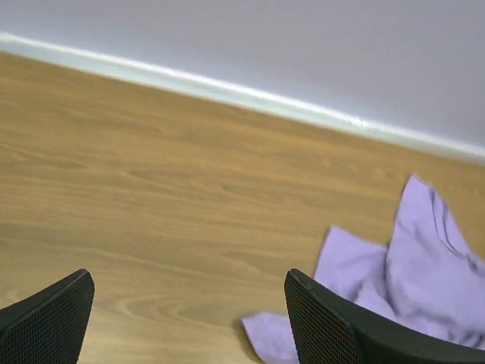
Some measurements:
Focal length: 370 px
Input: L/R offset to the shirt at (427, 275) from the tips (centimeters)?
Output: Roughly 28.2 centimeters to the right for the shirt at (427, 275).
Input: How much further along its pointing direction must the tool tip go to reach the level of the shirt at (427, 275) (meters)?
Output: Approximately 0.166 meters.
